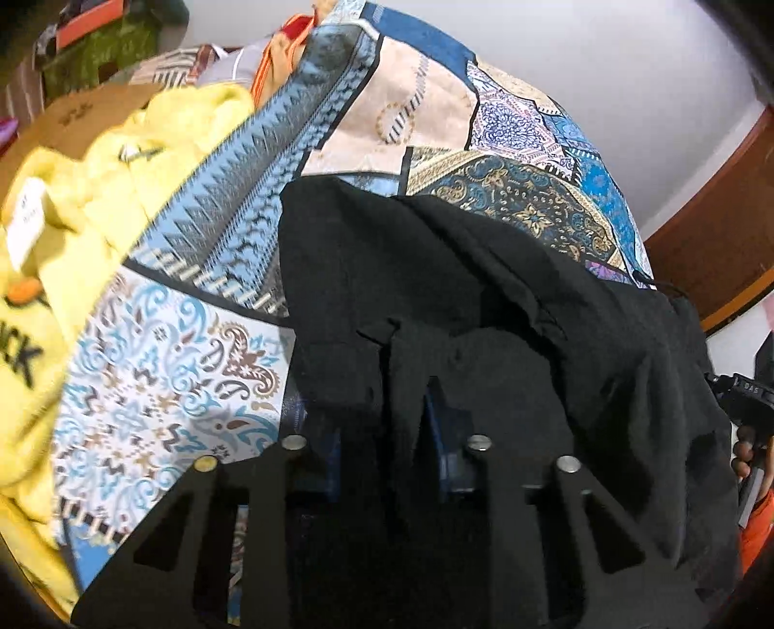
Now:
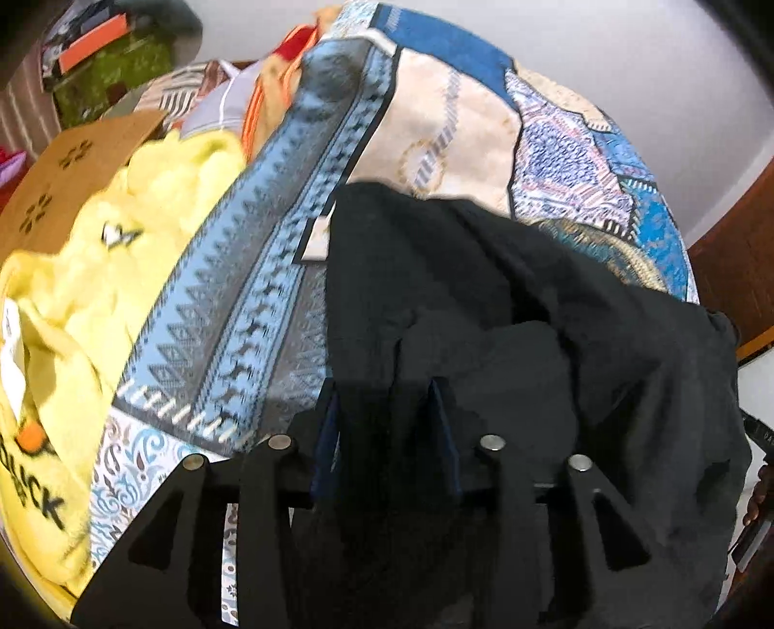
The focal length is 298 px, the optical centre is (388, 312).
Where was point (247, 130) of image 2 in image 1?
[256, 86]
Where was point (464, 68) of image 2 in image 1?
[432, 55]
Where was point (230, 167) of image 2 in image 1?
[241, 110]
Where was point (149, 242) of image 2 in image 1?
[169, 155]
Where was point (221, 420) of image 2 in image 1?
[227, 279]
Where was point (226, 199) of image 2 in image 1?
[239, 131]
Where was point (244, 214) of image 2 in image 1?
[252, 144]
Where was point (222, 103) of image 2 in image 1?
[235, 65]
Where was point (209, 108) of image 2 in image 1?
[220, 71]
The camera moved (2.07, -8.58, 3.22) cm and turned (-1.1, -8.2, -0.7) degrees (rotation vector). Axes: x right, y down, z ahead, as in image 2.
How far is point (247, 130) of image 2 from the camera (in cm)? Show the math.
In image 1: (256, 86)
Lens distortion: too large to triangulate
Depth by eye ≈ 20.7 cm
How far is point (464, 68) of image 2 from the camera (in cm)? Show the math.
In image 1: (432, 55)
Lens distortion: too large to triangulate
Depth by eye ≈ 24.6 cm
